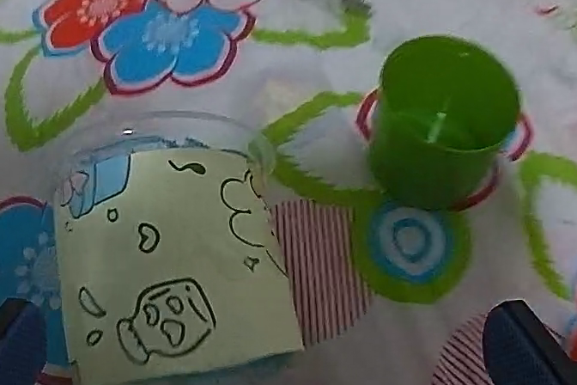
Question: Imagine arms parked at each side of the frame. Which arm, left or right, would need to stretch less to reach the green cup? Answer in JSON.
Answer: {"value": "right"}

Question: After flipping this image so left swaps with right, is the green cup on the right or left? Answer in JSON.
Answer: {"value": "left"}

